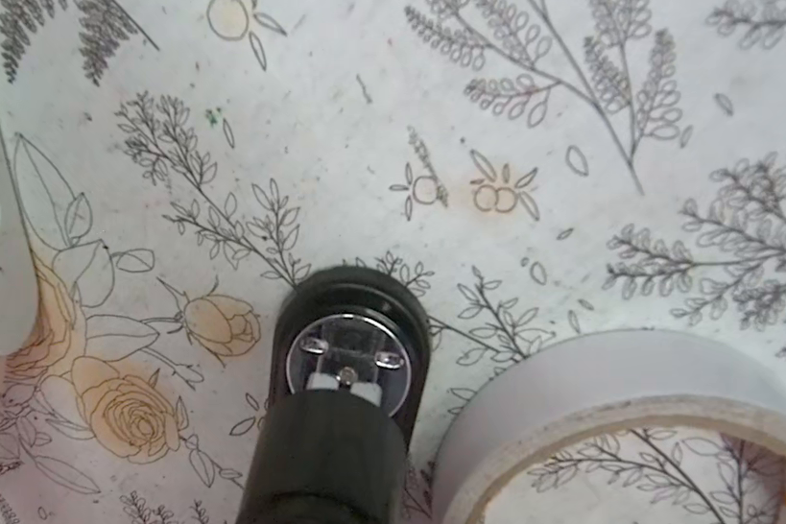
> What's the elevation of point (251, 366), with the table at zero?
Point (251, 366) is 0.0 inches above the table.
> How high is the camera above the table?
The camera is 5.4 inches above the table.
